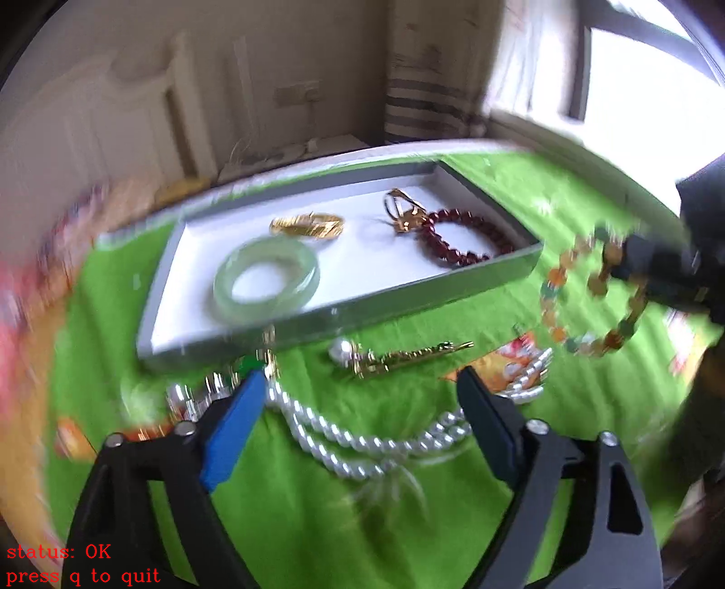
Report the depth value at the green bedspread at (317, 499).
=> 10.6 centimetres
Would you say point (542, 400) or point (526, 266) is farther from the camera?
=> point (526, 266)
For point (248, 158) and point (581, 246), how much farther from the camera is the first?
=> 74.6 centimetres
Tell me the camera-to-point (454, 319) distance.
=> 17.4 centimetres
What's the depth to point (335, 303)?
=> 14.9 centimetres
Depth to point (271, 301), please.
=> 16.4 centimetres
